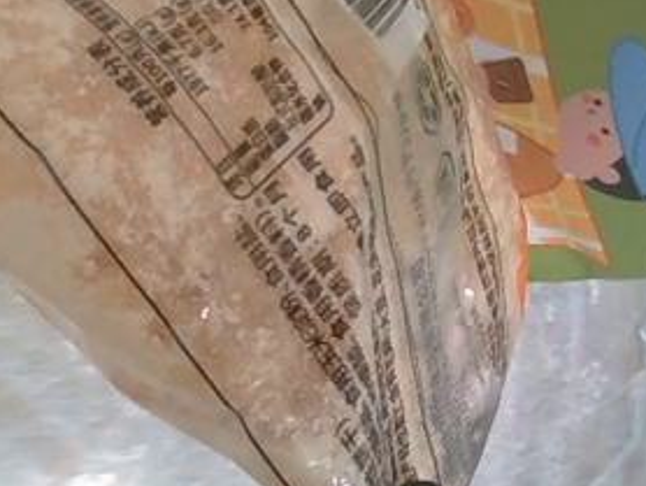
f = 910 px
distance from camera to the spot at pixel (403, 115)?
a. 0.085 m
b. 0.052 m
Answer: a.
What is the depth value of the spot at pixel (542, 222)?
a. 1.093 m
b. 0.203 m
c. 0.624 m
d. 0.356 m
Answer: b.
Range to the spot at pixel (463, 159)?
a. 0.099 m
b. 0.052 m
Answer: a.
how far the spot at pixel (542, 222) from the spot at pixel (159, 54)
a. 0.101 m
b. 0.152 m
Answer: b.
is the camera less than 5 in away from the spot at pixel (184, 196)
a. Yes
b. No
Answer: a.
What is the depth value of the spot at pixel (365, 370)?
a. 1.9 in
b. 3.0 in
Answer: b.
